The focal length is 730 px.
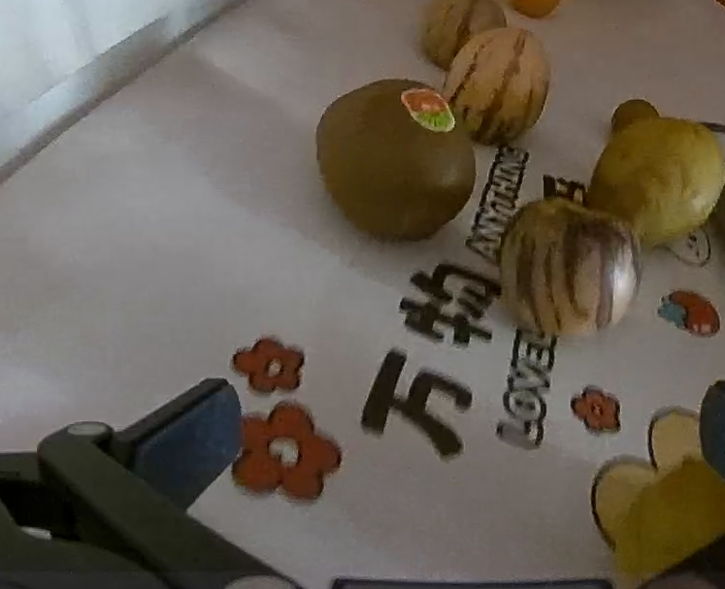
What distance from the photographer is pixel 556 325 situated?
9.21 inches

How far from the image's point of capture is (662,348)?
0.262 meters

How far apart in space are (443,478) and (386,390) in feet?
0.112

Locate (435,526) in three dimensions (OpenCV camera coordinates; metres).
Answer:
(0.019, 0.065, 0.194)

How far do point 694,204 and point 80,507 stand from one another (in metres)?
0.268

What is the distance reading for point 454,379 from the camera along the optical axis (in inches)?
9.17

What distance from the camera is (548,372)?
24.3cm

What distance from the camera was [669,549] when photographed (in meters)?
0.158

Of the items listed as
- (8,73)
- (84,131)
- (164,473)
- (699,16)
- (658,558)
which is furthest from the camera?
(699,16)

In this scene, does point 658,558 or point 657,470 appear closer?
point 658,558

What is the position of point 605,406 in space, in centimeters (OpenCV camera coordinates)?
(8.3, 4.0, 23.7)

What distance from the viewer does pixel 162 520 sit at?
78 millimetres

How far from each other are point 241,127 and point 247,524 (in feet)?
0.573

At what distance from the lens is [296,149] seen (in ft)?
0.974

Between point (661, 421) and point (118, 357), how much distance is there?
7.13 inches

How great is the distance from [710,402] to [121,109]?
0.821 ft

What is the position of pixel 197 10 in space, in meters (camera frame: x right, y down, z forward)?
(-0.086, -0.139, 0.334)

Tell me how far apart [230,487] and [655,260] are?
0.210 meters

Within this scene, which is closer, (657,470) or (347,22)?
(657,470)

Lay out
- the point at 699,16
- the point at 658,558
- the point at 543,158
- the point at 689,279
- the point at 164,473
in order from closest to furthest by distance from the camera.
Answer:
1. the point at 164,473
2. the point at 658,558
3. the point at 689,279
4. the point at 543,158
5. the point at 699,16

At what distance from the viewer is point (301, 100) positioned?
0.323m

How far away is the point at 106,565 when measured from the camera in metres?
0.069

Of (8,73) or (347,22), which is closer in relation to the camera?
(8,73)
